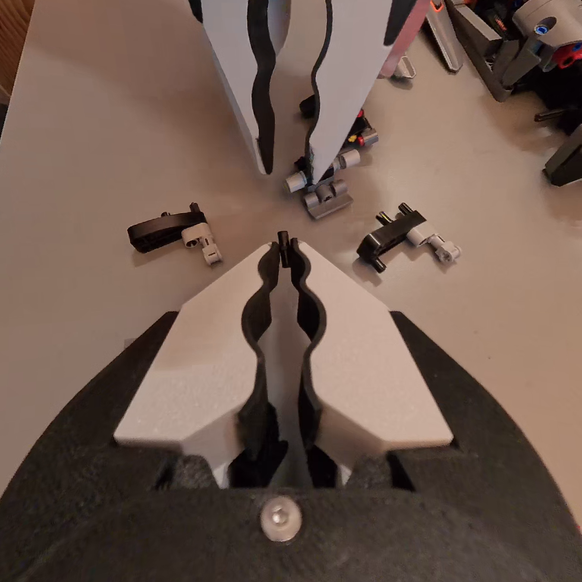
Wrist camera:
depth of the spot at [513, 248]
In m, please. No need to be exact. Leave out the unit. 0.18
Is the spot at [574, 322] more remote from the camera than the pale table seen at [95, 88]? No.
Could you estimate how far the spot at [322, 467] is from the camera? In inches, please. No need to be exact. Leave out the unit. 6
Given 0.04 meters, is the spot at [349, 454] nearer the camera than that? No.
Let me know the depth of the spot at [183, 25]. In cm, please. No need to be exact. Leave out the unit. 25
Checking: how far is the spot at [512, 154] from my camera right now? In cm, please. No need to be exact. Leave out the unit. 20
